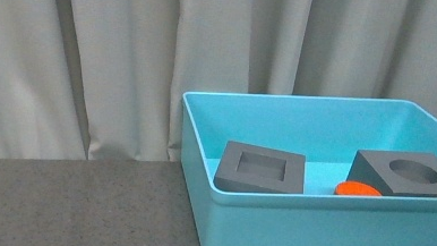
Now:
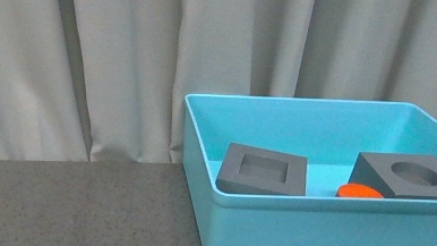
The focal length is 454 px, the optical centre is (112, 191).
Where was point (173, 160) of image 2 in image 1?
[171, 158]
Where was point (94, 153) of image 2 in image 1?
[92, 151]
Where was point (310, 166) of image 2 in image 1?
[308, 163]
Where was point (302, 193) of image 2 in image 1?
[300, 191]
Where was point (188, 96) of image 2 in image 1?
[186, 94]
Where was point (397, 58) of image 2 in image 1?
[396, 55]
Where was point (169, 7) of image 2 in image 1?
[166, 5]
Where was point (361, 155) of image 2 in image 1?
[359, 153]
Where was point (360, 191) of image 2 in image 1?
[358, 188]
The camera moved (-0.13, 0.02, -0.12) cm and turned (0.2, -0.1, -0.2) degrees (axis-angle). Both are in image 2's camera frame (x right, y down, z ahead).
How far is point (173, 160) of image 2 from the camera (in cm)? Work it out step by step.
Same point in image 1: (171, 158)
Lens distortion: small
With the camera's turn undone = (171, 158) rotated by (-0.2, 0.1, 0.2) degrees = (172, 160)
Parallax in x = 172 - 173 = -1 px, too small to triangulate
Depth by eye ≈ 67.2 cm
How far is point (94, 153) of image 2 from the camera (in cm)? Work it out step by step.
Same point in image 1: (92, 151)
Lens distortion: small
With the camera's turn undone = (92, 151) rotated by (-0.2, 0.1, 0.2) degrees = (93, 153)
Parallax in x = 93 - 94 = -1 px, too small to triangulate
Depth by eye ≈ 64.6 cm
